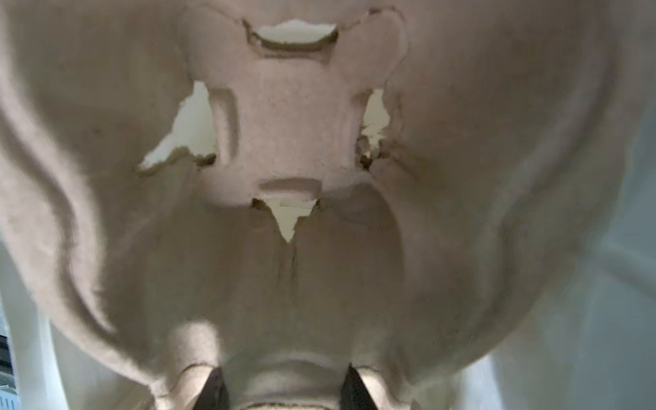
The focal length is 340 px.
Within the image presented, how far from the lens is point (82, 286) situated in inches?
2.48

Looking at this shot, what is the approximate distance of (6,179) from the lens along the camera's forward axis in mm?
47

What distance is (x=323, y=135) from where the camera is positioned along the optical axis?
9.0cm

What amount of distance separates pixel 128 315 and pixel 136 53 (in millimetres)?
53

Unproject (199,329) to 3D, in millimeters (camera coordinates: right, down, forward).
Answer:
(-33, 30, 84)

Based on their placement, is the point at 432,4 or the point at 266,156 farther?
the point at 266,156

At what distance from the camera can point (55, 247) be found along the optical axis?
0.056 meters

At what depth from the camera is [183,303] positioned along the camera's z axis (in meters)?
0.083

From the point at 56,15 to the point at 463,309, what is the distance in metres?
0.093

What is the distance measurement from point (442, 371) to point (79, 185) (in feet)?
0.286

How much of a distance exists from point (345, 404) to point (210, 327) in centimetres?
3.6

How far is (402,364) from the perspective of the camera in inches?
3.58

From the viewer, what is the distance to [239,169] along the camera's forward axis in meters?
0.090

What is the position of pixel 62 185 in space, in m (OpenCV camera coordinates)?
(-0.045, -0.003, 0.052)

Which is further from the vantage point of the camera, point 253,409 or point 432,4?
point 253,409

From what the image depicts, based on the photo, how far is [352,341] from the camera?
90 millimetres

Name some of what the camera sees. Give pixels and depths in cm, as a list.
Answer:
- pulp cup carrier (288, 130): 8.7 cm
